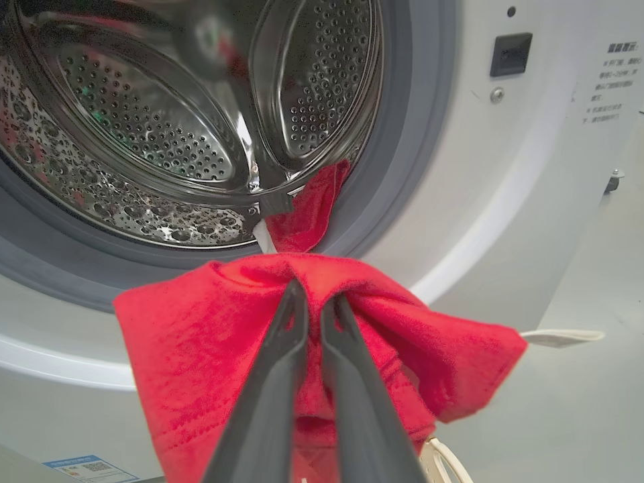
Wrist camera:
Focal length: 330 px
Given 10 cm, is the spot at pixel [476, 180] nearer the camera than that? no
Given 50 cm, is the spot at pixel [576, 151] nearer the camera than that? yes
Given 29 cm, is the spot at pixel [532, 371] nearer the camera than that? no
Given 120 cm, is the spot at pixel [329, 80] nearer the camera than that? yes
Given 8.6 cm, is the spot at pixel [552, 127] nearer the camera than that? no
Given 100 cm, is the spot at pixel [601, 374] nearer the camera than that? yes
